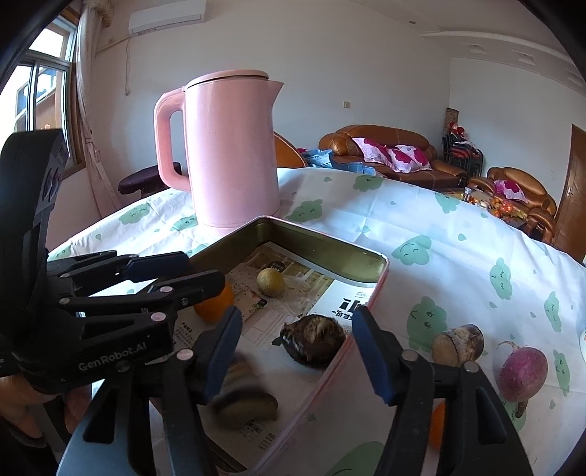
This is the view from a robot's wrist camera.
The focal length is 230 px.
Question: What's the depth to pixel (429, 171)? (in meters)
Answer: 2.391 m.

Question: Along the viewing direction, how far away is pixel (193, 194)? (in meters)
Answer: 0.313 m.

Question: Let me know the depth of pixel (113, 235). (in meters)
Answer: 0.299 m.

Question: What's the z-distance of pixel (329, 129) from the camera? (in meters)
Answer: 2.453 m.

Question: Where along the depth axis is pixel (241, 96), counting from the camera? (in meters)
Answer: 0.222 m.

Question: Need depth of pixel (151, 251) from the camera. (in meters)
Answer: 0.277 m.

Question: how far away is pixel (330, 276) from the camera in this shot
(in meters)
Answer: 0.234 m.

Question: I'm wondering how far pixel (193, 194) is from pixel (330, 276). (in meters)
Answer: 0.239 m.

